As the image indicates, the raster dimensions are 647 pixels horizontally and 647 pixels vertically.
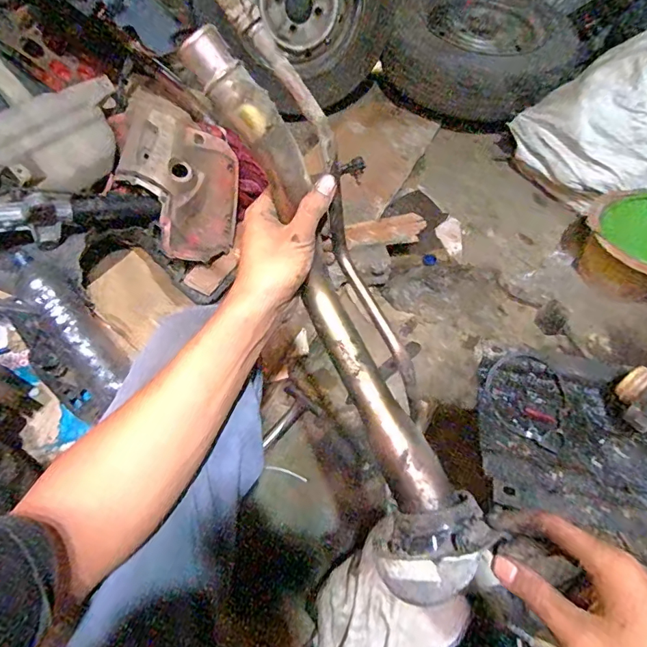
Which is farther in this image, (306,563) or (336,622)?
(306,563)

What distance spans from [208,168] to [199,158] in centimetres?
2.9

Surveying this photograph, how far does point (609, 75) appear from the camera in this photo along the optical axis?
1.015 metres

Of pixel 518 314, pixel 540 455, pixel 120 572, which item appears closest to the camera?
pixel 120 572

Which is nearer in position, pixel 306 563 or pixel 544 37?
pixel 306 563

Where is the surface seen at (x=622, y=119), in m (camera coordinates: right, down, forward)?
(0.669, -0.460, 1.016)

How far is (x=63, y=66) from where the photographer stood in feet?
2.939

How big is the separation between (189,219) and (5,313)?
0.402 metres

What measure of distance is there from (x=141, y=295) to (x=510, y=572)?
84.1cm

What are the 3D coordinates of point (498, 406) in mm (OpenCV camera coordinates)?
(188, 88, 505)

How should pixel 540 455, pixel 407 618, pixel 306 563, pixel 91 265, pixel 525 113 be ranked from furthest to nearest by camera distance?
1. pixel 525 113
2. pixel 91 265
3. pixel 306 563
4. pixel 407 618
5. pixel 540 455

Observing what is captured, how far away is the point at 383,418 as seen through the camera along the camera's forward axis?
0.404 meters

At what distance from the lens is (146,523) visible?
35.8 centimetres

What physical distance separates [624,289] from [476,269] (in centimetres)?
32.5

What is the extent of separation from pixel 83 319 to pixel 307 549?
1.853 feet

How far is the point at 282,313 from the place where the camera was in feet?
1.257

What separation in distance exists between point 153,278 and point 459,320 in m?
0.693

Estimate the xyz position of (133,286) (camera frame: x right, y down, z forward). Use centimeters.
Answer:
(-40.9, -7.9, 93.1)

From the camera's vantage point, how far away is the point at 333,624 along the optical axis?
663 millimetres

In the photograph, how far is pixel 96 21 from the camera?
34.20 inches

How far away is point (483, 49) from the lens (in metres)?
1.242

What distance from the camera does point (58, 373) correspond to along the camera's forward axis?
0.801 meters

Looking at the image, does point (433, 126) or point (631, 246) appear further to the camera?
point (433, 126)
